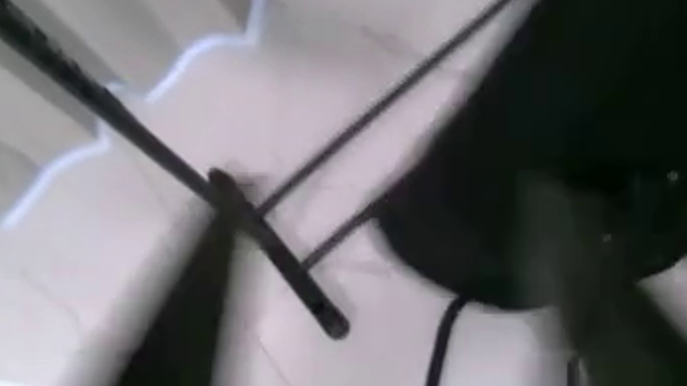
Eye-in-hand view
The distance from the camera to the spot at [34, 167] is 126.6 centimetres.
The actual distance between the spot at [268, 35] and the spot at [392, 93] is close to 29.8 centimetres.
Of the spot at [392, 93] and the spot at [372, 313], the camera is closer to the spot at [372, 313].
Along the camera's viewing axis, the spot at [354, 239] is 110.8 centimetres out.
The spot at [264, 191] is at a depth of 118.9 centimetres.
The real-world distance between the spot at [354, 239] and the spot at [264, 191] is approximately 19.9 centimetres.
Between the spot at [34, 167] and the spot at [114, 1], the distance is 36.5 centimetres.
